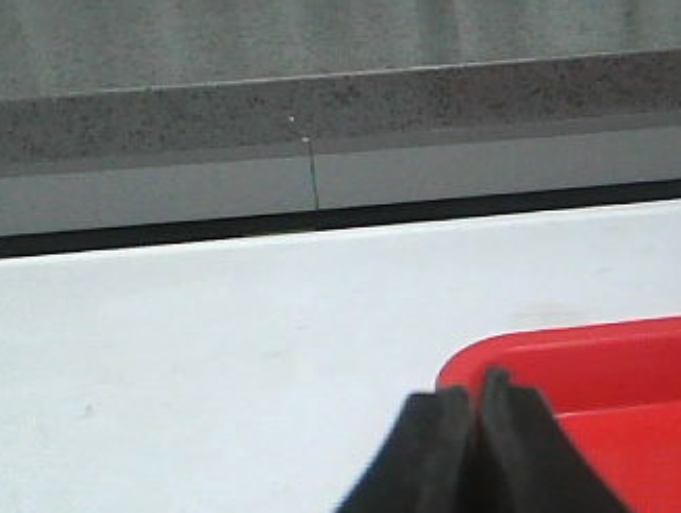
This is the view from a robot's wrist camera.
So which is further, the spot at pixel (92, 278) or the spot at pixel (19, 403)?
spot at pixel (92, 278)
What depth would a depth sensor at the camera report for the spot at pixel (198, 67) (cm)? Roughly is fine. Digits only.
62
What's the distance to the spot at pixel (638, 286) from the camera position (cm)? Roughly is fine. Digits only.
53
